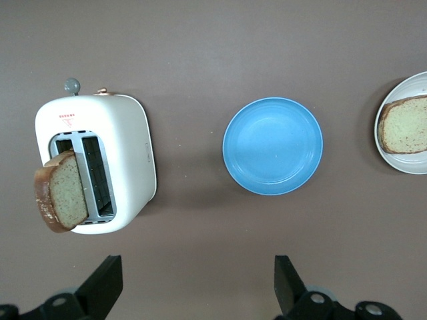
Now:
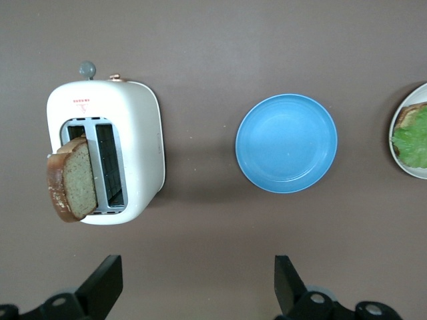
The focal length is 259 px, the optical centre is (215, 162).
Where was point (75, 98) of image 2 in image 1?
[60, 113]
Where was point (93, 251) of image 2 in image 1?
[91, 262]
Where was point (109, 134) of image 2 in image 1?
[96, 146]
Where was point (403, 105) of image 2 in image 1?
[385, 102]
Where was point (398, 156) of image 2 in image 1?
[385, 152]
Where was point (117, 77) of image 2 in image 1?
[104, 91]
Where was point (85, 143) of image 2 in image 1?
[73, 155]
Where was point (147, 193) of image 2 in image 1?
[136, 201]
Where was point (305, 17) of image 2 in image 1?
[282, 23]
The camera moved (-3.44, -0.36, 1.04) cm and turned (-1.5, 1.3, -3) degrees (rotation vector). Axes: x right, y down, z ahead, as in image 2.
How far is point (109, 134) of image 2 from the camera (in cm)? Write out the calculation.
Same point in image 1: (96, 146)
Lens distortion: small
Corrected for the turn = (96, 146) rotated by (1.5, -1.3, 3) degrees = (90, 133)
Parallax in x = 90 - 109 = -19 px
Pixels from centre = 90 - 215 = -125 px
Depth = (focal length × move right - pixels from centre × move ahead) / parallax = (259 × (-3.44) - (-125) × 1.04) / (-19) = (-890.96 - (-130)) / (-19) = -760.96 / (-19) = 40.1 cm
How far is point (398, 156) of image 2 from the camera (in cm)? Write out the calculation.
Same point in image 1: (385, 152)
Lens distortion: small
Corrected for the turn = (385, 152) rotated by (1.5, -1.3, 3) degrees = (377, 154)
Parallax in x = 377 - 398 = -21 px
Pixels from centre = 377 - 215 = 162 px
Depth = (focal length × move right - pixels from centre × move ahead) / parallax = (259 × (-3.44) - 162 × 1.04) / (-21) = (-890.96 - 168.48) / (-21) = -1059.44 / (-21) = 50.4 cm
